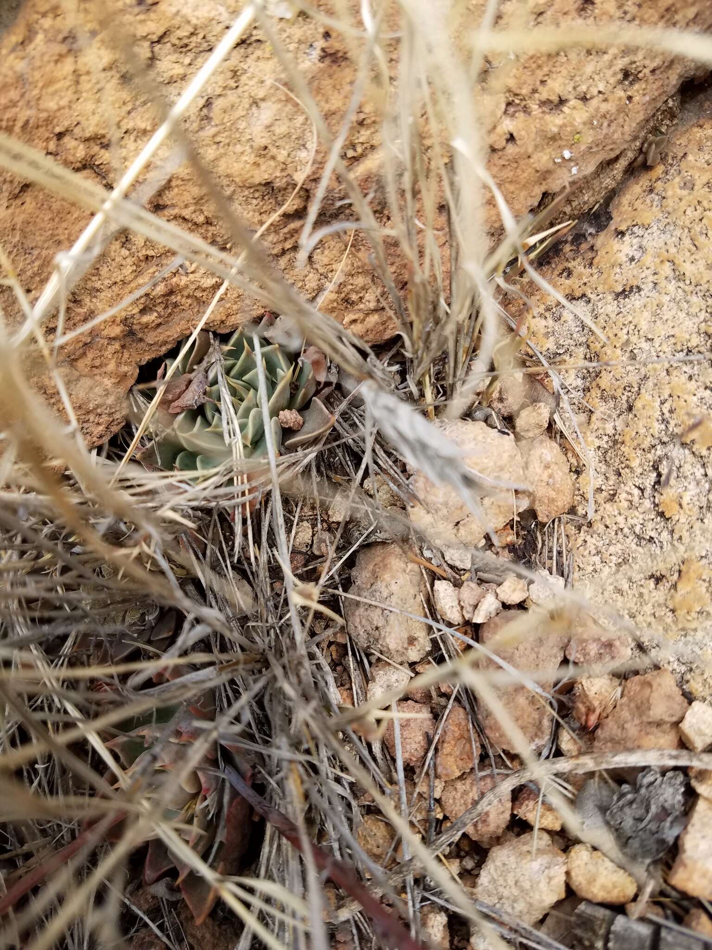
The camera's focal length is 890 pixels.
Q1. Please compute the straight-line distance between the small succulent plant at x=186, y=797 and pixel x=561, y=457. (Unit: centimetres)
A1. 19.0

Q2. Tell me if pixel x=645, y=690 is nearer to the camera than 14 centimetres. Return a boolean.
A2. False

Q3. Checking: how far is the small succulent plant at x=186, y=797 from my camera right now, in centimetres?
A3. 33.0

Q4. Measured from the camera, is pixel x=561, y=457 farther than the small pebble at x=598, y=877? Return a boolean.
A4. True

